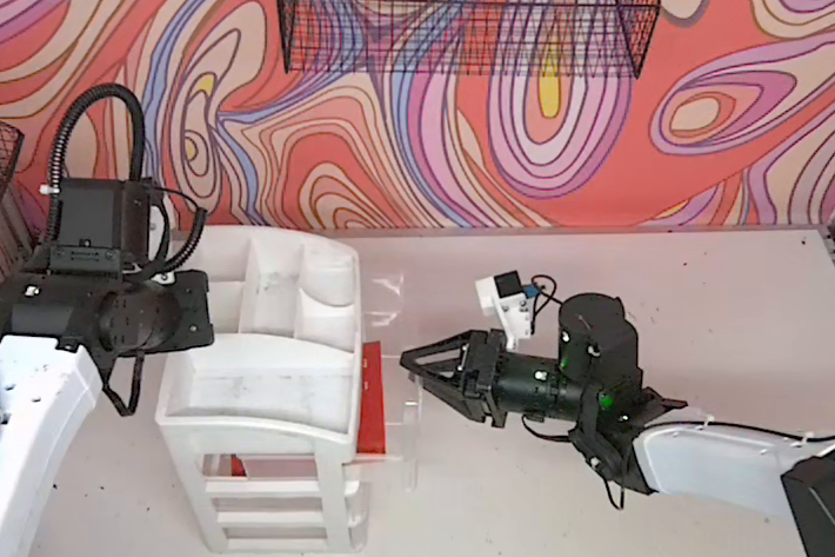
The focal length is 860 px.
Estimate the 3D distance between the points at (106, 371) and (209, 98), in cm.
62.6
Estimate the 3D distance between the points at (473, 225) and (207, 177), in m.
0.384
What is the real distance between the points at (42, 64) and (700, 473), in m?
0.889
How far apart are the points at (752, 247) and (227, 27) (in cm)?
77.7
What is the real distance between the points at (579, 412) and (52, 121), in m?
0.787
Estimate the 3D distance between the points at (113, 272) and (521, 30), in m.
0.644
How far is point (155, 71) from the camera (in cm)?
107.2
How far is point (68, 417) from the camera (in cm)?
52.3
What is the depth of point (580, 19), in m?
1.027
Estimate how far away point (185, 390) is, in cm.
81.8
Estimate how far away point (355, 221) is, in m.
1.253
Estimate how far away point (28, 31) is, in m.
1.019
